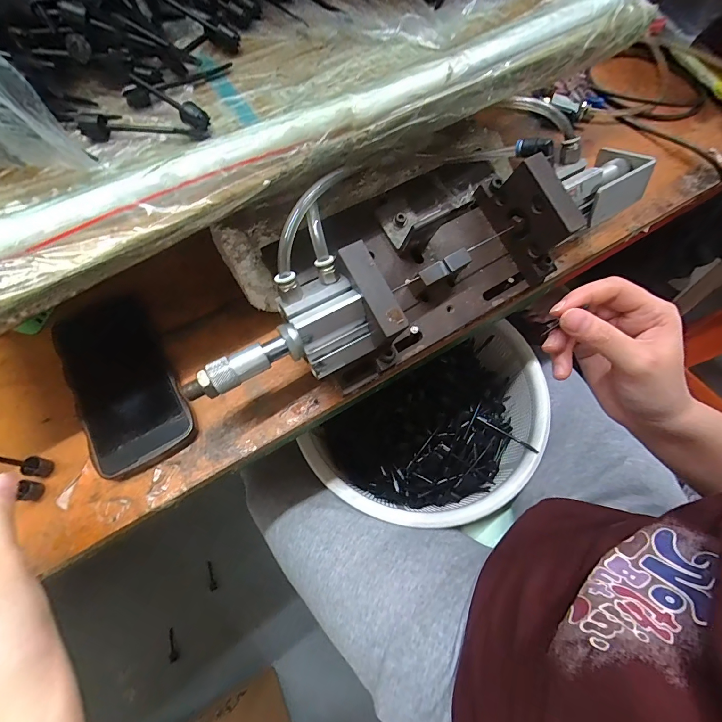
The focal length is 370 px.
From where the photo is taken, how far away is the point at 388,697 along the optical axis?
0.352m

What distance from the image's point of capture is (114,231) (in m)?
0.227

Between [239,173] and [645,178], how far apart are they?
35.3 centimetres

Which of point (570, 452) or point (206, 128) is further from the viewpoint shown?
point (570, 452)

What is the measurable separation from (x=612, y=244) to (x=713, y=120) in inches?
11.08

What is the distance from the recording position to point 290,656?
2.805ft

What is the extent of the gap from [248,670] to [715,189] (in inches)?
48.44

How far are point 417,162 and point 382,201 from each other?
0.230ft

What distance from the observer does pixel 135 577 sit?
850 millimetres

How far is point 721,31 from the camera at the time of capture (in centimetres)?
55.2

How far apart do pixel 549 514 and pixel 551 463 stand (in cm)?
7.8

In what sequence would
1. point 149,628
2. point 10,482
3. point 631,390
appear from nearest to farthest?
point 10,482 → point 631,390 → point 149,628

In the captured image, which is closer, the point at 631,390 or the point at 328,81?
the point at 631,390

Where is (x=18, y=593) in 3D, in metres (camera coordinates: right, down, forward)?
(-0.164, 0.111, 0.176)

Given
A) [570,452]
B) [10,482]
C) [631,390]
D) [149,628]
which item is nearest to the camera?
[10,482]

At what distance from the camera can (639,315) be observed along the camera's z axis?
0.809 feet

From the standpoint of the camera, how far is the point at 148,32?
0.888ft

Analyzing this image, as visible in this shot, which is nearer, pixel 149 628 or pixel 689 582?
pixel 689 582

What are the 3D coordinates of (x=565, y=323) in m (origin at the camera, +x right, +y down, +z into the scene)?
(0.133, -0.024, 0.238)

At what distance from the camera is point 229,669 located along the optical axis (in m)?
0.840

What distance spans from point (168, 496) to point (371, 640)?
0.249m

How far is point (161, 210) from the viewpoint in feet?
0.759

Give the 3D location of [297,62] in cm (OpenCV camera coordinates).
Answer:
(-5.4, -25.3, 31.0)
